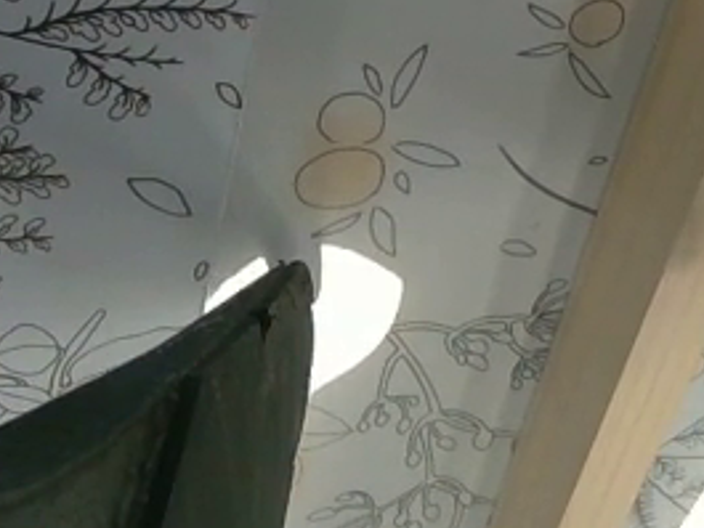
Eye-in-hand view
Prompt: Next, the distance between the spot at pixel 439,72 and the spot at pixel 102,486. (Unit: inches) No need to be exact. Reply in plain English.
Response: Somewhere around 3 in.

Prompt: Check if the spot at pixel 102,486 is closer to camera than the spot at pixel 142,388. Answer yes or no.
Response: yes

Prompt: What's the z-distance of the spot at pixel 235,253 from the camera in inches? No need to be exact. Reply in plain English.
Response: I'd say 6 in.

Prompt: What distance separates the spot at pixel 57,115 from the camera in inches? No need to be exact. Reply in plain English.
Response: Estimated at 5 in.

Prompt: What's nearer the camera in this picture, the spot at pixel 150,380 or the spot at pixel 439,72? Reply in plain English.
Response: The spot at pixel 150,380 is nearer.

Prompt: what's the real distance the spot at pixel 556,38 to the spot at pixel 150,380
(Unit: inches) No need to be exact. Reply in plain English.
Response: Straight line: 3 in.

